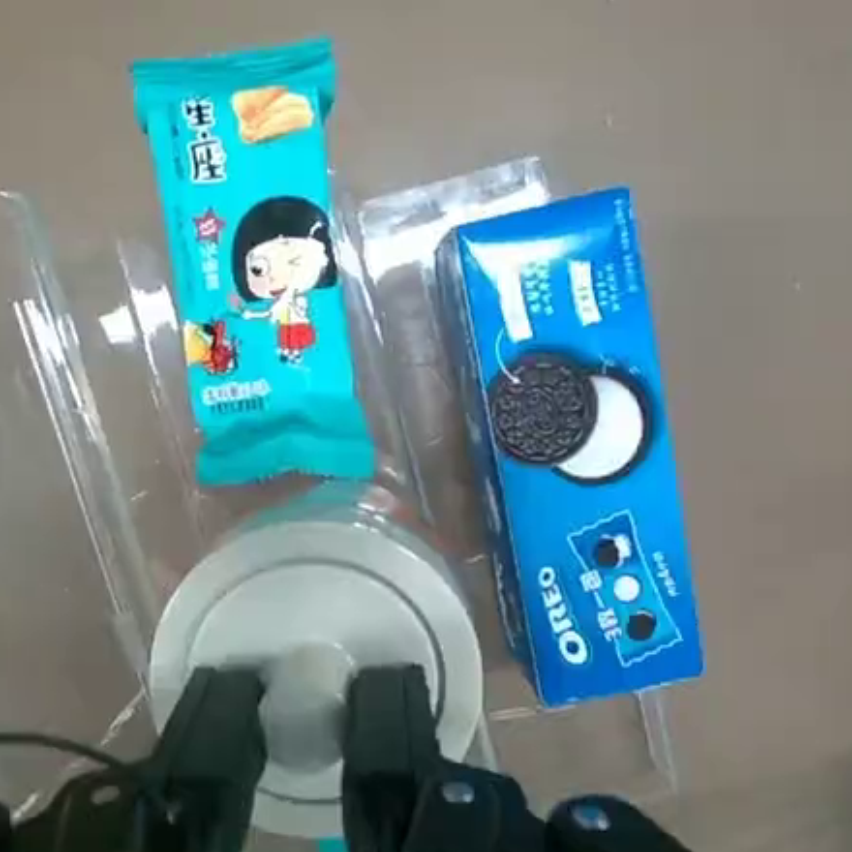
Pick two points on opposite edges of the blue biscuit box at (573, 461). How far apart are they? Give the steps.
Actual size ≈ 17.1 cm
Opposite edges: (528, 212), (615, 692)
Apparent size = √((615 − 528)² + (692 − 212)²) = 488 px
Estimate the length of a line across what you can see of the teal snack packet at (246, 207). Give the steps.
Actual size ≈ 11.9 cm
Opposite edges: (231, 54), (273, 474)
Apparent size = √((273 − 231)² + (474 − 54)²) = 422 px
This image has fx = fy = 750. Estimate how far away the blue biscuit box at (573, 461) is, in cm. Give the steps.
Distance = focal length × actual size ÷ apparent size = 750 × 17.1 ÷ 488 = 26.3 cm
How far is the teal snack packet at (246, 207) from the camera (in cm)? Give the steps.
Distance = focal length × actual size ÷ apparent size = 750 × 11.9 ÷ 422 = 21.1 cm
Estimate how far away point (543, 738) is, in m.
0.36
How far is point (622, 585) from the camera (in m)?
0.27
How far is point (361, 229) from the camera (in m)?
0.33
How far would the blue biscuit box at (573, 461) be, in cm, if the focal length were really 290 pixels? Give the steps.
Distance = focal length × actual size ÷ apparent size = 290 × 17.1 ÷ 488 = 10.2 cm
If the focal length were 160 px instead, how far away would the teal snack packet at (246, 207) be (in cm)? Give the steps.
Distance = focal length × actual size ÷ apparent size = 160 × 11.9 ÷ 422 = 4.5 cm
